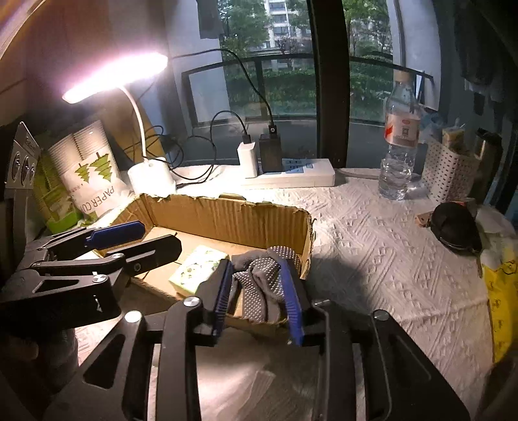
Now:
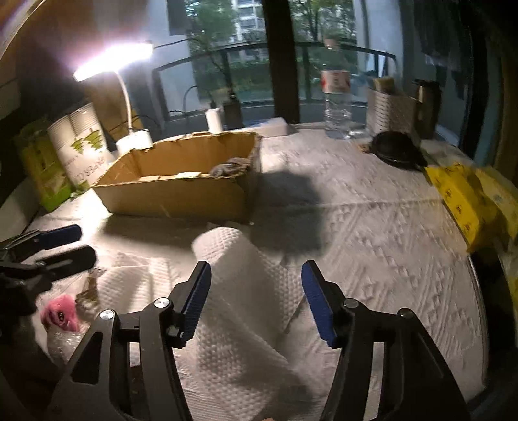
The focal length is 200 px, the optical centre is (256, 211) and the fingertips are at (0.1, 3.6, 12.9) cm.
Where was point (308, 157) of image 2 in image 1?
[361, 233]
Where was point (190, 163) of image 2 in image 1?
[214, 227]
